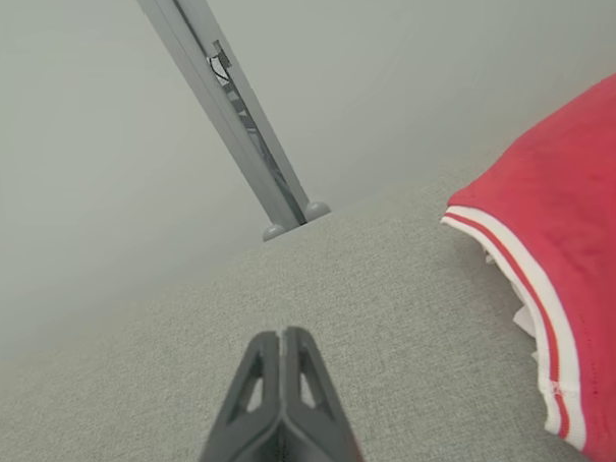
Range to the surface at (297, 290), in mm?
370
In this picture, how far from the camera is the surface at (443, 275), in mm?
314
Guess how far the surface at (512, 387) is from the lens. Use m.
0.230
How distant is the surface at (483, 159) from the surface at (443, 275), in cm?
14.9
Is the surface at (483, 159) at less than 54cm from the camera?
Yes
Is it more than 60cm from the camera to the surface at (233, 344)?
No
